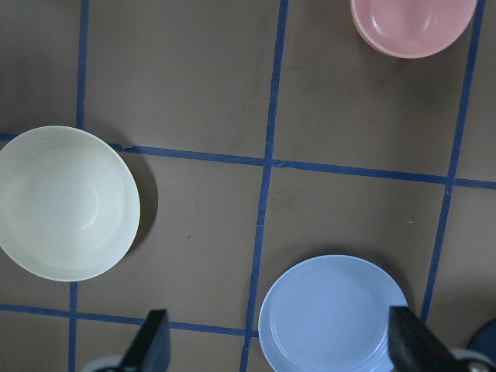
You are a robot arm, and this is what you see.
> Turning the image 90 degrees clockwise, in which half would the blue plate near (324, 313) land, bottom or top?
bottom
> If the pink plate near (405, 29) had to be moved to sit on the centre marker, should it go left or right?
left
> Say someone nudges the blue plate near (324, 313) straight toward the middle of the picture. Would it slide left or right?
left
